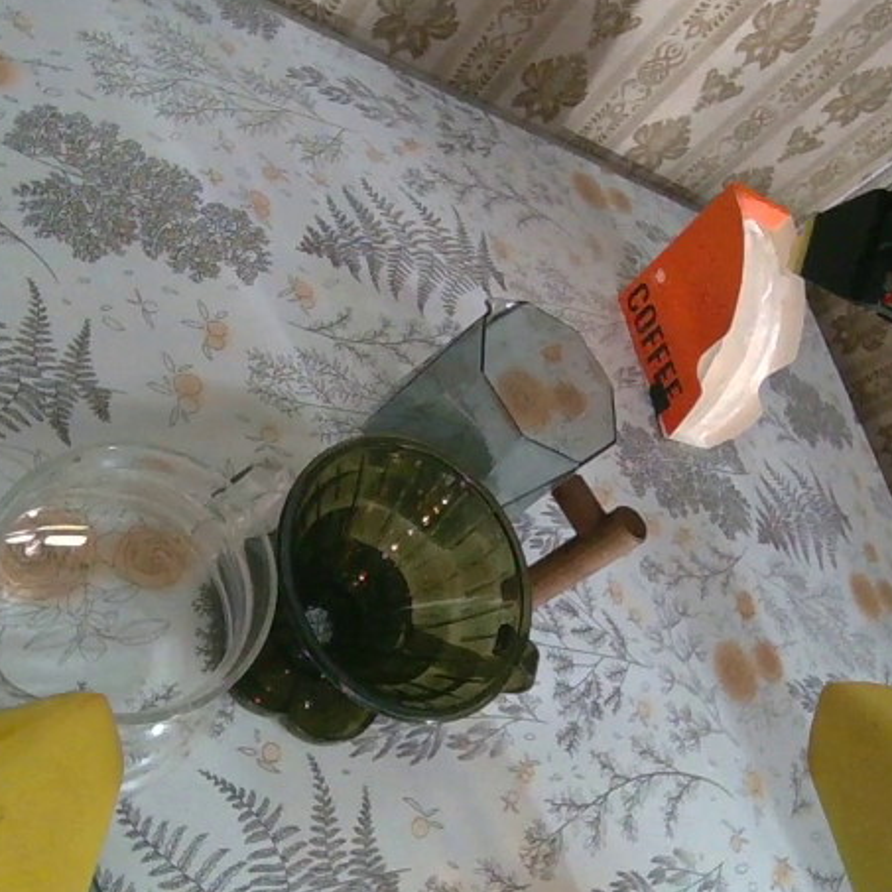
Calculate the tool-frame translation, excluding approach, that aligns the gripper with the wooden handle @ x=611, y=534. right 2.7 inches, then down 4.4 inches
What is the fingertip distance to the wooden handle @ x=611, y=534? 10.0 inches
